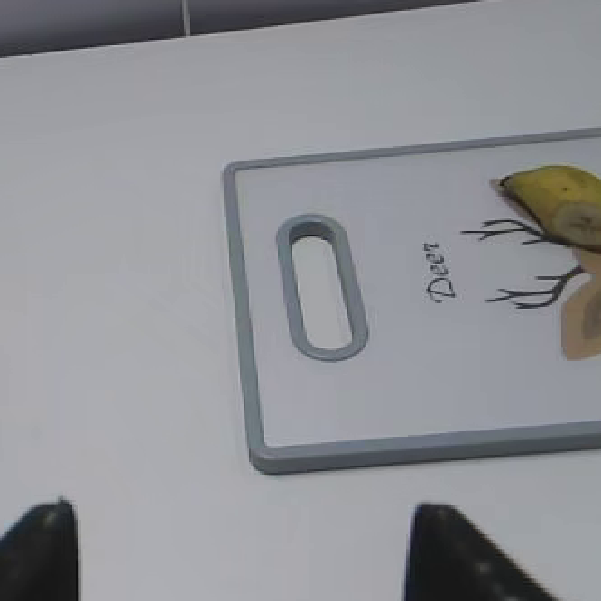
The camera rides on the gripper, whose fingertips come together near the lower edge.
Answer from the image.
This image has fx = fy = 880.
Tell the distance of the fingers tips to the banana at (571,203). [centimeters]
~41.4 cm

